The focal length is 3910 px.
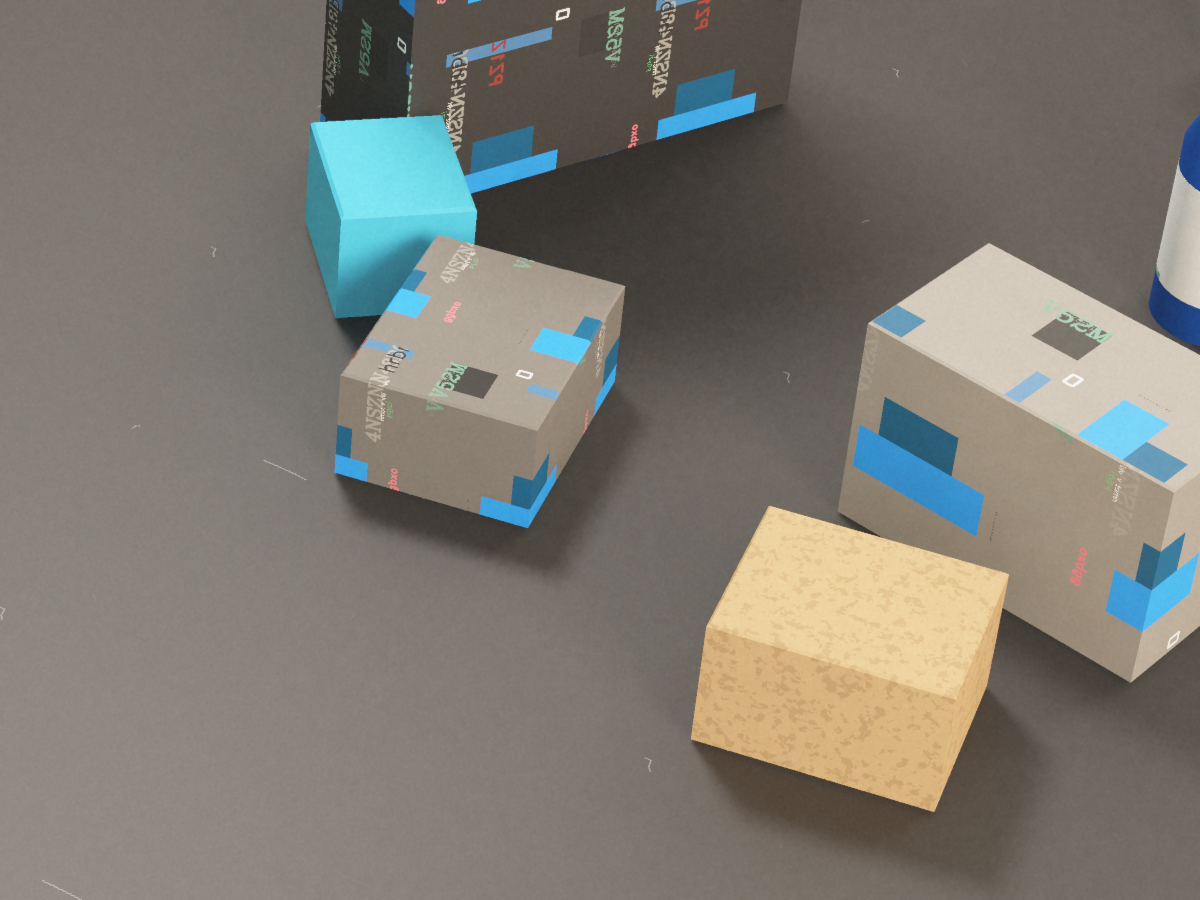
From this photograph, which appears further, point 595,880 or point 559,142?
point 559,142

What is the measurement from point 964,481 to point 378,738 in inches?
7.93

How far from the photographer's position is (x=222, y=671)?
1.17 meters

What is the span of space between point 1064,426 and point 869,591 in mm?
80

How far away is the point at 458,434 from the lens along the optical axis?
1218 mm

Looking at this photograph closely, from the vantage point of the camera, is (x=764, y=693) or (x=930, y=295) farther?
(x=930, y=295)

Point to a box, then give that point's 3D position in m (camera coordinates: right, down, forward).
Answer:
(1037, 453), at (0.132, 0.001, 1.181)

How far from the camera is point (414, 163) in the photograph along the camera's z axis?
1.31m

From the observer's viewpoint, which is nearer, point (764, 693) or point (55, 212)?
point (764, 693)

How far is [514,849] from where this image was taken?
1.12 m

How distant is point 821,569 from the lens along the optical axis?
45.50 inches

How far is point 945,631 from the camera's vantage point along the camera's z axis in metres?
1.14

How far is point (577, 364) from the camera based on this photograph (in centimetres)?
123.5

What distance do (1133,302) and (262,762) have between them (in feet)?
1.27

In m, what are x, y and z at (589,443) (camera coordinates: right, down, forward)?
(-0.003, -0.002, 1.268)

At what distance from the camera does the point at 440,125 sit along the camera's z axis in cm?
133.1

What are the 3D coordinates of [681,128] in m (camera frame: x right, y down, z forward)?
(0.029, -0.116, 1.415)
